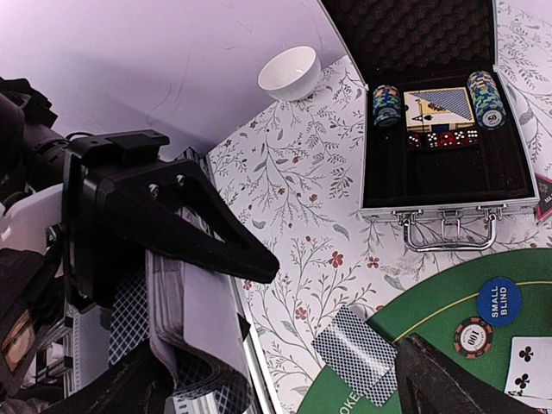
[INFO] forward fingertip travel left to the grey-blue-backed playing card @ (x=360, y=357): 11.3 centimetres
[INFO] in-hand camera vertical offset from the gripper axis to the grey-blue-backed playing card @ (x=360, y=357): 16.9 centimetres down
